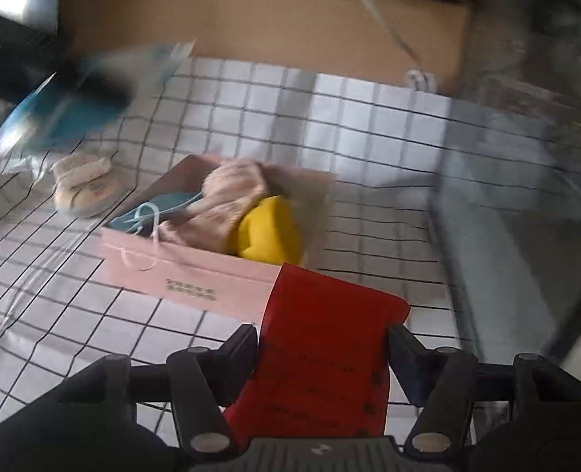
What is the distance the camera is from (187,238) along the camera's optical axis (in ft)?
1.036

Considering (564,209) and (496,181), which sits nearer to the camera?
(564,209)

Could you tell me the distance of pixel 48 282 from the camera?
35.8 centimetres

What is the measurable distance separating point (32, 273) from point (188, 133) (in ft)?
0.968

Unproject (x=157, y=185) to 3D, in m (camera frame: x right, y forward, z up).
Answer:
(-0.152, 0.404, 0.058)

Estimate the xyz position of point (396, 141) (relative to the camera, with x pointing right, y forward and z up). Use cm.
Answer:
(13.6, 46.0, 12.4)

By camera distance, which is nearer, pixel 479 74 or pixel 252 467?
pixel 252 467

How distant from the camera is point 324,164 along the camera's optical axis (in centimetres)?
51.8

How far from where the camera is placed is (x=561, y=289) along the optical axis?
0.164 meters

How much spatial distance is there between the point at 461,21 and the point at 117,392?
51.3cm

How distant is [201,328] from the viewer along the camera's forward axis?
32.0 cm

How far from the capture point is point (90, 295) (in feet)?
1.146

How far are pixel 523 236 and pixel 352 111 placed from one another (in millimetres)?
307

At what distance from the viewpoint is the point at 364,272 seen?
396 mm

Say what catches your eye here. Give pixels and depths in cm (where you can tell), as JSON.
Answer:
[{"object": "white cable", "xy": [386, 25]}, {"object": "red packet", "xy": [320, 357], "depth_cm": 11.3}, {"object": "pink box", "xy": [196, 278], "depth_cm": 30.5}]

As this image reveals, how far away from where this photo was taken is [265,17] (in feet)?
1.475

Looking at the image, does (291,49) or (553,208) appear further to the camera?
(291,49)

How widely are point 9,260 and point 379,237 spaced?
0.486 meters
